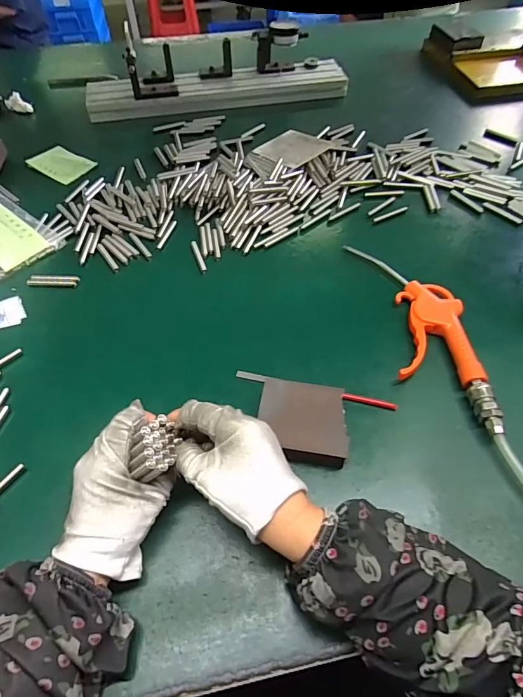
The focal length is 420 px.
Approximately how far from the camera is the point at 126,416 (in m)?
0.318

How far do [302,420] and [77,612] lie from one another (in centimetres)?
21.4

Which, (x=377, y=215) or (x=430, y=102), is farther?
(x=430, y=102)

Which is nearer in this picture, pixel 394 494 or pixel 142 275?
pixel 394 494

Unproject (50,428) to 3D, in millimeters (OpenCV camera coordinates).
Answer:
(-203, 76, 400)

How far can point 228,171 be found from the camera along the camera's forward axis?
637mm

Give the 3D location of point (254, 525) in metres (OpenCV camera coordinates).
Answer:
(-0.004, 0.117, 0.274)

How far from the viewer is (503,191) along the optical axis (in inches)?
24.31

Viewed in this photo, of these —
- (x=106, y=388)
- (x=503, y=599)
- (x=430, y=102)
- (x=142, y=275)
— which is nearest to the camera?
(x=503, y=599)

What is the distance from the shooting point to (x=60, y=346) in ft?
1.499

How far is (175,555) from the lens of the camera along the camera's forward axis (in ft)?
1.090

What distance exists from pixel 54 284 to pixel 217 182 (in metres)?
0.275

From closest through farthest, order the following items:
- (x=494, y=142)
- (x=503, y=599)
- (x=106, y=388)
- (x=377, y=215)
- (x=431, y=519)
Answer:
(x=503, y=599) → (x=431, y=519) → (x=106, y=388) → (x=377, y=215) → (x=494, y=142)

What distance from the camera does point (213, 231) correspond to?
1.867 feet

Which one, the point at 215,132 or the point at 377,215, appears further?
the point at 215,132

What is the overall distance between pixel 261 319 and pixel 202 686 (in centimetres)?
33.1

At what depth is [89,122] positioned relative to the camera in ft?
2.538

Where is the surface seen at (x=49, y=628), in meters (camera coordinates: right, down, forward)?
(-0.129, 0.171, 0.254)

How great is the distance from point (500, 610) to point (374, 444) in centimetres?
15.8

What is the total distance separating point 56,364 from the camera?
44.4 centimetres

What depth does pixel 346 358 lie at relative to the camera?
0.452 meters

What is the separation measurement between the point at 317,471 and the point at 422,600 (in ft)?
0.443

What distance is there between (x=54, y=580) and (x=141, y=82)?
2.715 ft
